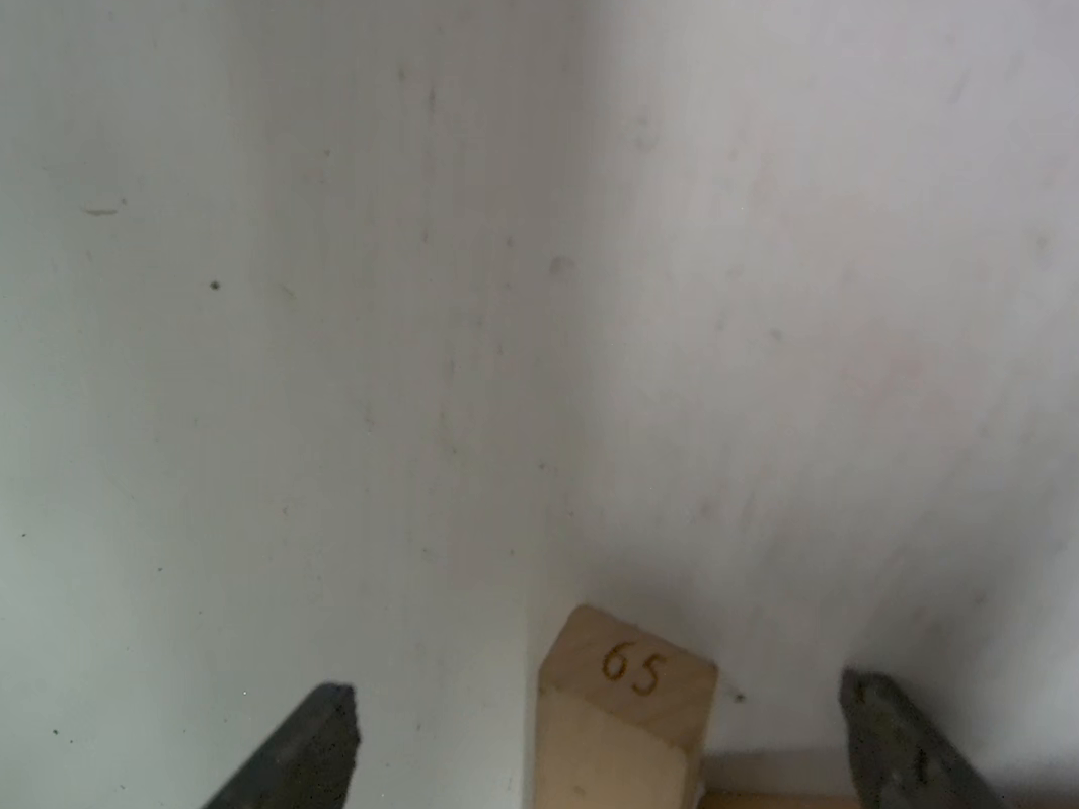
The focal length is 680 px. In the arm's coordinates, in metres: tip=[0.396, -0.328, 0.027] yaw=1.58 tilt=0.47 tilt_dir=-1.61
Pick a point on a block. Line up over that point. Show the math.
Block: at (625, 691)
Going straight down, the gripper lands at: (617, 698)
Offset right in the picture ≈ 0.000 m
Offset up in the picture ≈ -0.001 m
Picture right, in the arm's axes = (cos(yaw), sin(yaw)) = (cos(1.58), sin(1.58)) = (-0.009, 1.000)
Picture up, in the arm's axes = (-sin(yaw), cos(yaw)) = (-1.000, -0.009)
Move = offset right × picture right + offset up × picture up = 0.000 × (-0.009, 1.000) + (-0.001) × (-1.000, -0.009) = (0.001, 0.000) m
Target = tip + move = (0.396, -0.328) + (0.001, 0.000) = (0.397, -0.328) m
Length of the move = √(0.001² + 0.000²) = 0.001 m
Lined up before moving (within 0.02 m)? 0.001 < 0.02, so yes
